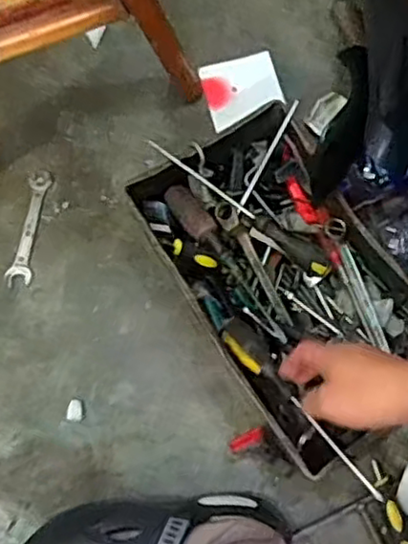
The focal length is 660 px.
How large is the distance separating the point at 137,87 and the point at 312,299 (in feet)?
1.231

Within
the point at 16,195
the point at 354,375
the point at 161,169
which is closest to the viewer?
the point at 354,375

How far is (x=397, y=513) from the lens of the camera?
2.173ft

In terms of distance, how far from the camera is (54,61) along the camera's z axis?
88.6 cm

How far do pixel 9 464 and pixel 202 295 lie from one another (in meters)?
0.272

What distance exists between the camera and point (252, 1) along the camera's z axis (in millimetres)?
909

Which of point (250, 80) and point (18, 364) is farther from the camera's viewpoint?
point (250, 80)

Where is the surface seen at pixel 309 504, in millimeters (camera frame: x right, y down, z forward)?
(113, 249, 707)

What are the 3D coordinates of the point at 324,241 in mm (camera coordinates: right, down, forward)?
(137, -35, 744)

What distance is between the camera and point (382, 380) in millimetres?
487

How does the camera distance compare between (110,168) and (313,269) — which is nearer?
(313,269)

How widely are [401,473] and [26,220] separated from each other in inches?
20.53

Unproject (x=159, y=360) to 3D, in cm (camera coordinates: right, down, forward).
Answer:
(-5.0, 10.0, 75.7)

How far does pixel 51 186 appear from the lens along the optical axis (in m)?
0.824

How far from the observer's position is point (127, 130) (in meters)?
0.848

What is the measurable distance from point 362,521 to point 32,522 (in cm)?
34.9

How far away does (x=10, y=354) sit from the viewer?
76.9cm

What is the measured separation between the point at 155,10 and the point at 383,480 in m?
0.554

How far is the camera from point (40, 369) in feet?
2.499

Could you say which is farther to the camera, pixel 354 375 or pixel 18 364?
pixel 18 364

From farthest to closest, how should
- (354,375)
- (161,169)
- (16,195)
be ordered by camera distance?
(16,195)
(161,169)
(354,375)

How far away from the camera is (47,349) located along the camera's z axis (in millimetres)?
769

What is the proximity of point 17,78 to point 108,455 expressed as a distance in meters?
0.486
